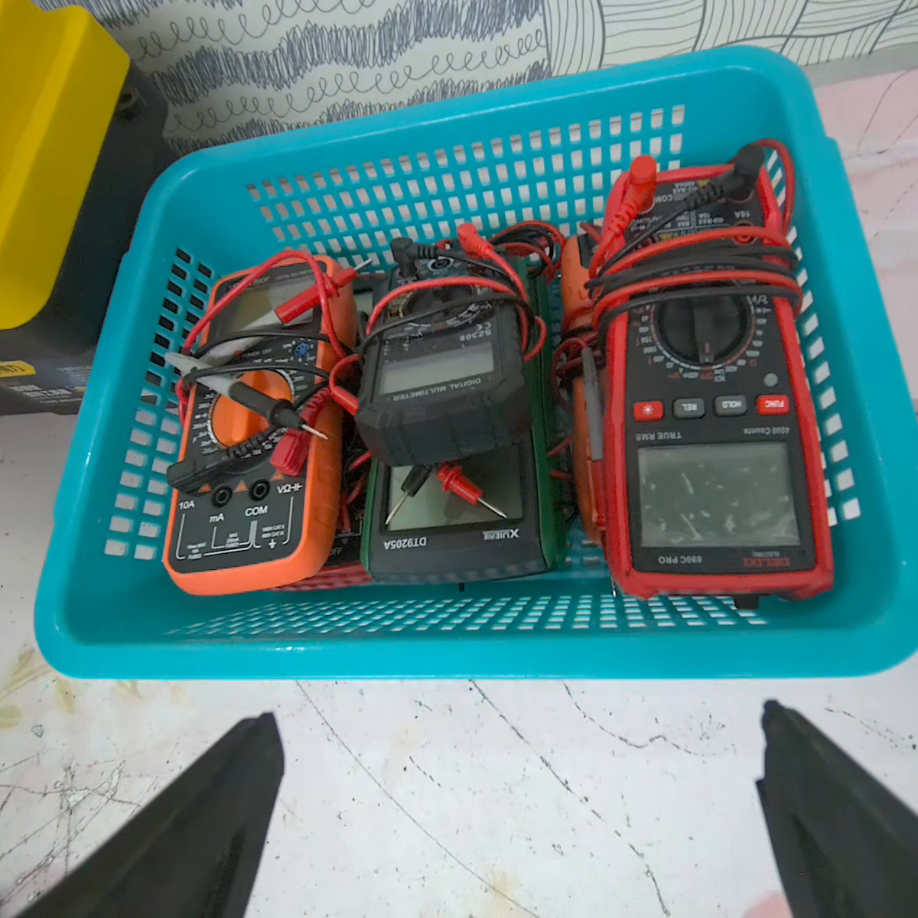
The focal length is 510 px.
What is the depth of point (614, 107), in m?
0.26
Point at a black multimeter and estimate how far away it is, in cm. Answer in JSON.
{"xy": [444, 390], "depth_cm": 19.1}
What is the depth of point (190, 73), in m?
0.39
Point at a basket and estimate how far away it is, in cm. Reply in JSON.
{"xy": [515, 154], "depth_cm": 28.4}
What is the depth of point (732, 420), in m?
0.20
